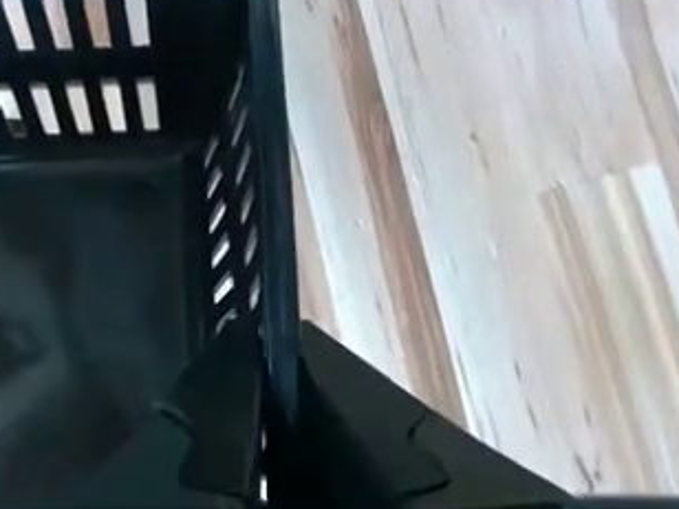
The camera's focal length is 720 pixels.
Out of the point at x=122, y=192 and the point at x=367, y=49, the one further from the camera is the point at x=367, y=49.
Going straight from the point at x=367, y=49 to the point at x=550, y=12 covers 0.07 m.
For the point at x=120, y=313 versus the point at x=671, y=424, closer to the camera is the point at x=120, y=313.
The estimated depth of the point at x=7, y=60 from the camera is 0.14 m.
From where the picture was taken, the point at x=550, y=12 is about 0.28 m away.
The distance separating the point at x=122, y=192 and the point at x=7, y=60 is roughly 0.04 m.
